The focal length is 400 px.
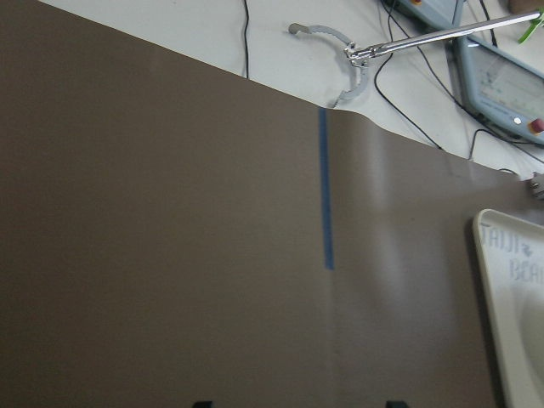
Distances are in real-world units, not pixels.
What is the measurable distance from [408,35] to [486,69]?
195 millimetres

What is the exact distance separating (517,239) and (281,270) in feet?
1.208

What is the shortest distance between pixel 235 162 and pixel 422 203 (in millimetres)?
242

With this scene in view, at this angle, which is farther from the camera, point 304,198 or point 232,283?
point 304,198

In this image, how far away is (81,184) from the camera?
0.307 metres

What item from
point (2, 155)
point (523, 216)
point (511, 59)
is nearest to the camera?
point (2, 155)

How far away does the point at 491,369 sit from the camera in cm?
43.0

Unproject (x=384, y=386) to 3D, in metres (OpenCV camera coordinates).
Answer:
(0.103, 0.166, 0.363)

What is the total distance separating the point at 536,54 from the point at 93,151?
1198 mm

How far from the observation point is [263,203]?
375 mm

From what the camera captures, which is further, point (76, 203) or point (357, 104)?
point (357, 104)

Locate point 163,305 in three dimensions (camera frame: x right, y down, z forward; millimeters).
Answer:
(-83, 76, 303)

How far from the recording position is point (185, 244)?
12.90 inches

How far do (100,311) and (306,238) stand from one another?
19.0cm

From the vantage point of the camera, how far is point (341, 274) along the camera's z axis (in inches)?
15.19

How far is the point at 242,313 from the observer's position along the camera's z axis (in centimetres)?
32.8

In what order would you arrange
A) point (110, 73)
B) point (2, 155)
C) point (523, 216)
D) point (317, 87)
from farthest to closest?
point (317, 87)
point (523, 216)
point (110, 73)
point (2, 155)

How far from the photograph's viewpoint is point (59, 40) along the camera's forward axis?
342mm

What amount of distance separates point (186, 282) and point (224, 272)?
3.4cm

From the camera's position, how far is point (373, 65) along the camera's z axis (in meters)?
0.720

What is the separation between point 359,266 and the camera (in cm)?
40.0

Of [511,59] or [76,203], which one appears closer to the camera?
[76,203]

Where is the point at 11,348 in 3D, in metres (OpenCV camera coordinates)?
(-0.167, 0.091, 0.252)
